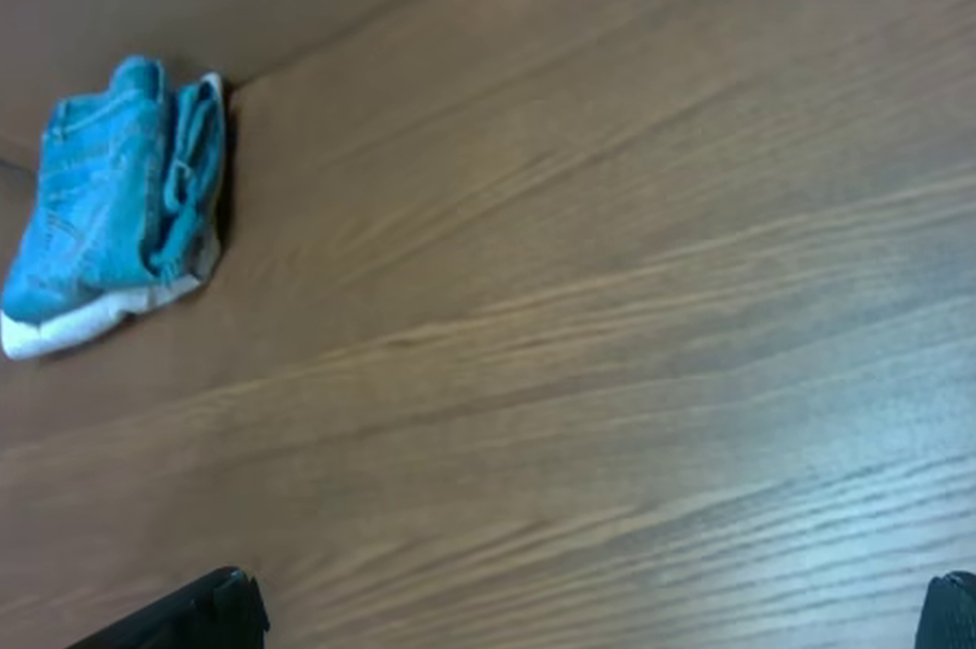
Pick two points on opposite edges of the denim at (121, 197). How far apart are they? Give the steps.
Physical size ≈ 24.7 cm
Opposite edges: (97, 296), (156, 64)
Size in pixels = √((156 − 97)² + (296 − 64)²) = 239 px
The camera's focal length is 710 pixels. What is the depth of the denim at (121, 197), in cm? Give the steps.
Depth = focal length × physical size ÷ size in pixels = 710 × 24.7 ÷ 239 = 73.4 cm
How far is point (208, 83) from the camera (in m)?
0.761
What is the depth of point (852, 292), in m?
0.413
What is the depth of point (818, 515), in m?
0.383
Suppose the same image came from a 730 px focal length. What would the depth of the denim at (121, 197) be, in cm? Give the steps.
Depth = focal length × physical size ÷ size in pixels = 730 × 24.7 ÷ 239 = 75.4 cm
